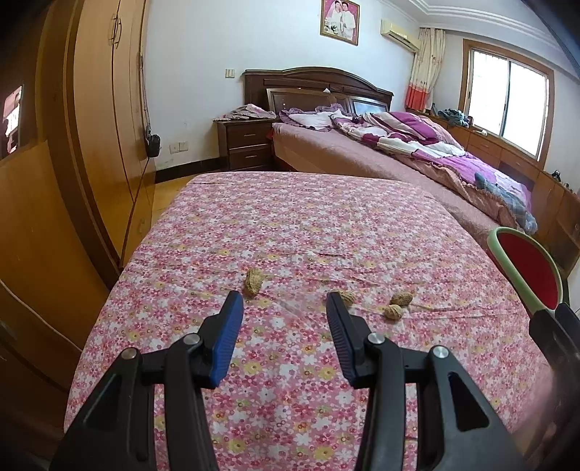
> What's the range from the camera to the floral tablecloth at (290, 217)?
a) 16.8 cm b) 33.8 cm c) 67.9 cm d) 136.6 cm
b
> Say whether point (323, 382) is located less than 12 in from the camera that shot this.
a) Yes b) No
a
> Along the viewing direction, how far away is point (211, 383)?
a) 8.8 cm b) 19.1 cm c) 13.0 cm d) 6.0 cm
d
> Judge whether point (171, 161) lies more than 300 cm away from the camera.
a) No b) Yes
a
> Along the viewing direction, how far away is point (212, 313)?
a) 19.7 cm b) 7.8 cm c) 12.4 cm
a
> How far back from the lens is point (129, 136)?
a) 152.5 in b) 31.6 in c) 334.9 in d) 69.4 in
b
